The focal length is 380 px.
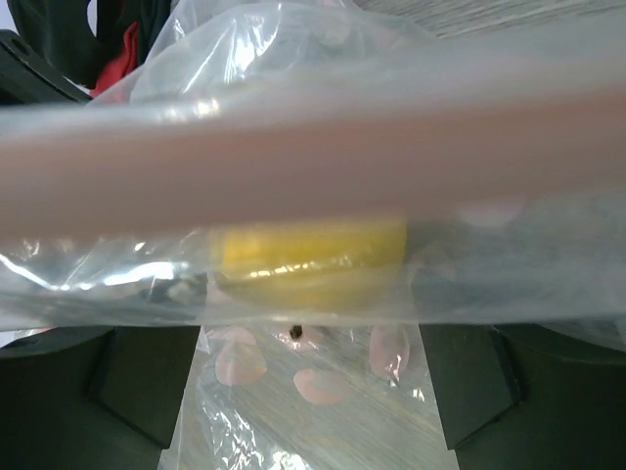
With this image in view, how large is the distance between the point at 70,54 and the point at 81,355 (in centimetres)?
51.3

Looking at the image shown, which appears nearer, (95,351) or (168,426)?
(95,351)

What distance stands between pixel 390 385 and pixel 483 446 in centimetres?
8.3

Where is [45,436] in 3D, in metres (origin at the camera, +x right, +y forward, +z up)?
(-0.047, 0.066, -0.035)

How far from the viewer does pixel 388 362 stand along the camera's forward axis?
171 millimetres

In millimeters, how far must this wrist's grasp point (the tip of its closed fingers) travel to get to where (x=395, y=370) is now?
60

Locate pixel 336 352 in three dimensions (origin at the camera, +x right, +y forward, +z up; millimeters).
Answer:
(12, 197, -61)

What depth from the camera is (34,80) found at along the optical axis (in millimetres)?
141

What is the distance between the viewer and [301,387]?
21.6 centimetres

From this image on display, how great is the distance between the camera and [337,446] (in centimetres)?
19.2

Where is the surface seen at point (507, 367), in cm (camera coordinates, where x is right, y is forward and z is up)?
(3.9, 7.8, -2.7)

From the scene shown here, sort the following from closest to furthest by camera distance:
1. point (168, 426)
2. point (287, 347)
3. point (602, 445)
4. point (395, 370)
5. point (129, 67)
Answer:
point (602, 445) < point (168, 426) < point (395, 370) < point (287, 347) < point (129, 67)

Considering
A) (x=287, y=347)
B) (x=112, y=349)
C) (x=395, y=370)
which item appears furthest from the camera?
(x=287, y=347)

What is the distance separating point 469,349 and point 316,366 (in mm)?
126

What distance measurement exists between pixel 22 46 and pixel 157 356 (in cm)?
14.4

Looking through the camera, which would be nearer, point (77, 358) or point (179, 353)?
point (77, 358)

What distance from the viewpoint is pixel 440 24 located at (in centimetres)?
16.2

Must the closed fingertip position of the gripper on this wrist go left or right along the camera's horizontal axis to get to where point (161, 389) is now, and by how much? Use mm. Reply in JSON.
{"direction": "left", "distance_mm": 41}

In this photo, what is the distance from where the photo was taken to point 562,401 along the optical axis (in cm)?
6.0

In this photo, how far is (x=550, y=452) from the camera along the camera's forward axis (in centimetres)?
6.8

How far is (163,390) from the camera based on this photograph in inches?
4.36

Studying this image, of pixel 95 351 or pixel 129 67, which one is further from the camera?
pixel 129 67

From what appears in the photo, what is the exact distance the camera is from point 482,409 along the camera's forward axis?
89 mm

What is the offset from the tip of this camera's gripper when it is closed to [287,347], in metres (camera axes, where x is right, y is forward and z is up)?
(-0.014, 0.080, -0.049)

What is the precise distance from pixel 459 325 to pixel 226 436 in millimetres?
237

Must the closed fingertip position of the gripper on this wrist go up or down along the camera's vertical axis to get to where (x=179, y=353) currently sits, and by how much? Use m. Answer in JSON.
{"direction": "down", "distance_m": 0.020}

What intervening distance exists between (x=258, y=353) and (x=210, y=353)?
72mm
